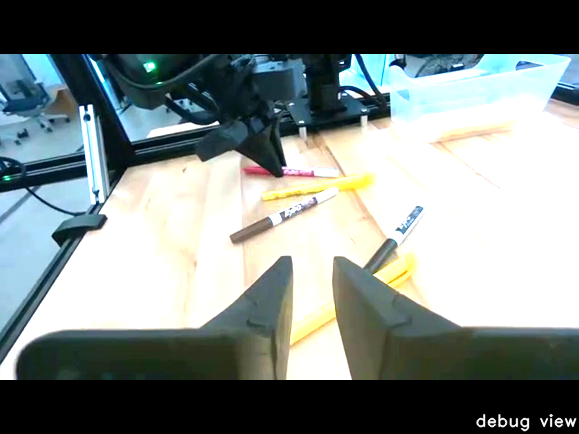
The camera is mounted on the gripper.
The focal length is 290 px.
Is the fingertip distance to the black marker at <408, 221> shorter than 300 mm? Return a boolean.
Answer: True
